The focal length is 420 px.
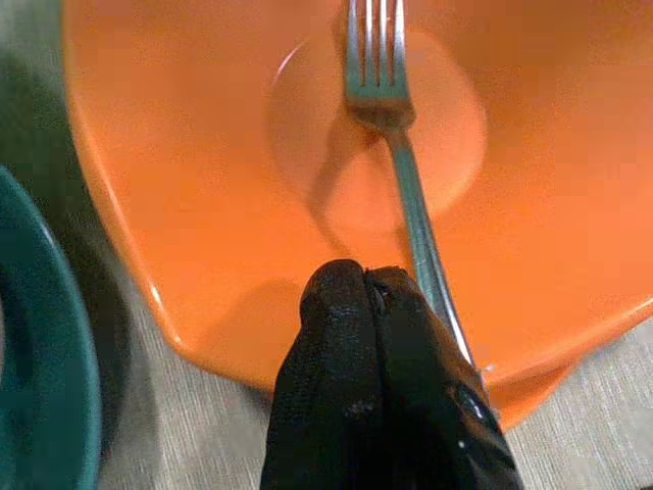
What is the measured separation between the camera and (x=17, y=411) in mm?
140

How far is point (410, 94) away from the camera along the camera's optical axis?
0.547ft

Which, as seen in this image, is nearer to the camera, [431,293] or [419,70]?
[431,293]

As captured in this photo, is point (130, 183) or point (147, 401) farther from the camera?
point (147, 401)

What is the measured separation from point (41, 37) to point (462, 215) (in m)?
0.193

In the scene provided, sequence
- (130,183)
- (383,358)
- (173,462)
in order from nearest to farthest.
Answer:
(383,358), (130,183), (173,462)

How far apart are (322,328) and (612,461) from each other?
0.536 feet

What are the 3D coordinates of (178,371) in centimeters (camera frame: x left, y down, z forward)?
(5.8, 4.9, 16.0)

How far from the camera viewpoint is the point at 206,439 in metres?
0.157

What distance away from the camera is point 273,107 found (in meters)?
0.167

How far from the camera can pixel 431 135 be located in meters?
0.165

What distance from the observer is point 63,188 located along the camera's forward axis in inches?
6.63

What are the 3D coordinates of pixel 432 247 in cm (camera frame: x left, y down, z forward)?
(-3.4, 0.1, 13.7)

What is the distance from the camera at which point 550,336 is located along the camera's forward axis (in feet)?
0.361

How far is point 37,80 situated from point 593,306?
0.741 ft

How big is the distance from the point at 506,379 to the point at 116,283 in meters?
0.142

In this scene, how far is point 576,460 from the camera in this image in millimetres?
161

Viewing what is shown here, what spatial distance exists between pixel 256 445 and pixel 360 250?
84 mm

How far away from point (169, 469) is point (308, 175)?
0.123 metres

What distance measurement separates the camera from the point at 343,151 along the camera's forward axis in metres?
0.165

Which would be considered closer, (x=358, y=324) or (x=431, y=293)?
(x=358, y=324)

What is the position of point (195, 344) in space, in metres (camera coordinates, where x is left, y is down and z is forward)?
(0.033, 0.025, 0.103)

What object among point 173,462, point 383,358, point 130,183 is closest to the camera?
point 383,358
